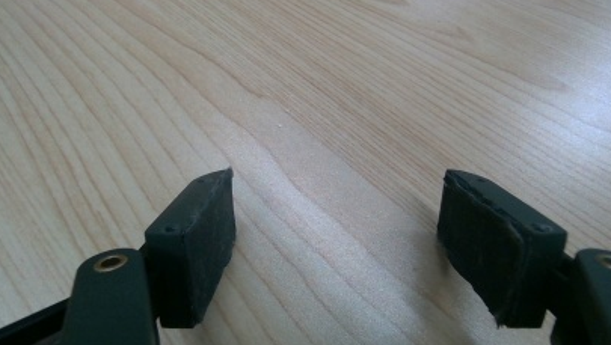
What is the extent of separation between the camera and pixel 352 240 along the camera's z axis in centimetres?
10.5

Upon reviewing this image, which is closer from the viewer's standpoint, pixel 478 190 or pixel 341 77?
pixel 478 190

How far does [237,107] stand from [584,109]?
141mm

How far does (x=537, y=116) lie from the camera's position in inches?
5.07

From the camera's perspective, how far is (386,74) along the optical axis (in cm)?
14.1

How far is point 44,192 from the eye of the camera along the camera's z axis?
0.116 meters

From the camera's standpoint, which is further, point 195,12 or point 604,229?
point 195,12

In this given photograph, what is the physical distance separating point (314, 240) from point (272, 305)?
23 mm

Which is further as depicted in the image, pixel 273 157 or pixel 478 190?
pixel 273 157

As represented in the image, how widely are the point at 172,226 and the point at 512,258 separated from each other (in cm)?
6.6

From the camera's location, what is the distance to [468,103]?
0.436 ft

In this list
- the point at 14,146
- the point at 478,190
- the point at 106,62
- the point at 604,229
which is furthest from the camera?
the point at 106,62

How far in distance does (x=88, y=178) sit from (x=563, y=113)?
0.184 meters

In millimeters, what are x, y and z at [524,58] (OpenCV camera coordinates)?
(99, -52, 146)

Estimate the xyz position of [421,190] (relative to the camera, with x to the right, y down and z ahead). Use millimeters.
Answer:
(40, 6, 113)

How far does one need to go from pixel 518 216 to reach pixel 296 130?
0.269ft

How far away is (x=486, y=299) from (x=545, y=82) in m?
0.114

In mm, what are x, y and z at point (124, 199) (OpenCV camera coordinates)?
(-62, 9, 114)

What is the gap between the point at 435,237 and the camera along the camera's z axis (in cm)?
10.5

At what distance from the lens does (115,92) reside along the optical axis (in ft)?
0.456

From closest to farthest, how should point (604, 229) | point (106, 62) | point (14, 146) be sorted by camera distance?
1. point (604, 229)
2. point (14, 146)
3. point (106, 62)

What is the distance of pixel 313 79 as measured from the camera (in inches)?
5.54

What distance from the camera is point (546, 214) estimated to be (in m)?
0.108
